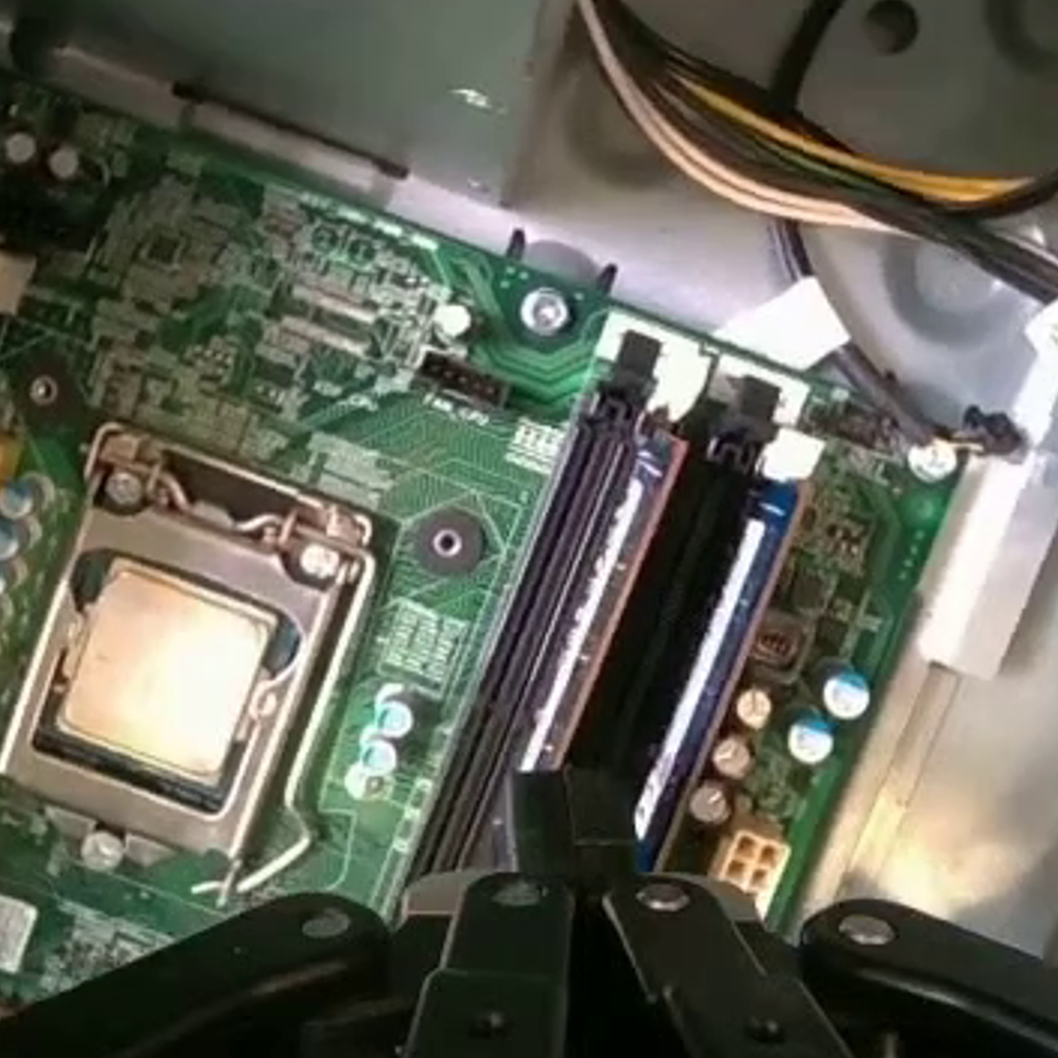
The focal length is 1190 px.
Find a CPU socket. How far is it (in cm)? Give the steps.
Pixel: (211, 597)
Opposite edges: (134, 852), (250, 474)
Size in pixels = sqrt((250 - 134)^2 + (852 - 474)^2) = 395 px
Physical size ≈ 7.0 cm
Distance from the camera = focal length * physical size / size in pixels = 1190 * 7.0 / 395 = 21.1 cm
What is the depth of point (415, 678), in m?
0.21
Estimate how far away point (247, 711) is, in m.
0.20
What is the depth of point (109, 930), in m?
0.21
